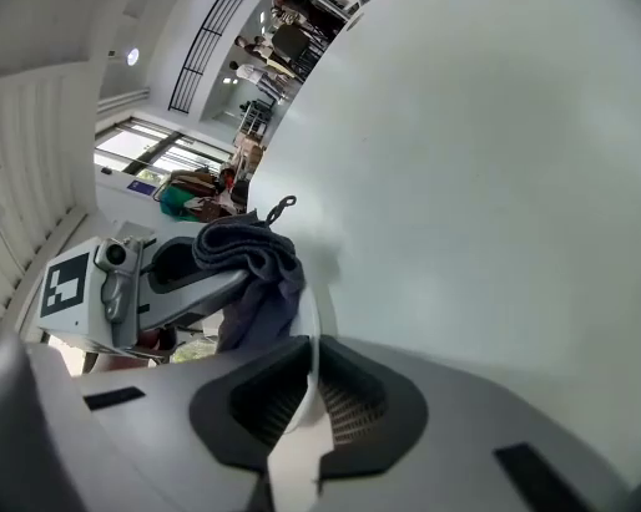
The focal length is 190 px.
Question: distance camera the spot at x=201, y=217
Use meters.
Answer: It's 2.64 m away.

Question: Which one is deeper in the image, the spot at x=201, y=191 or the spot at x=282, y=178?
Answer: The spot at x=201, y=191 is deeper.

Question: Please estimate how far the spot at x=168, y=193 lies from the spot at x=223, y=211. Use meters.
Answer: About 0.95 m.

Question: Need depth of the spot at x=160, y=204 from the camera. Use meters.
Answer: I'd say 2.51 m.

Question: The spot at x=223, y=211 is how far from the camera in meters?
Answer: The depth is 2.80 m.

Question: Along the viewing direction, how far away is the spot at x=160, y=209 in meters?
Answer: Estimated at 2.47 m.

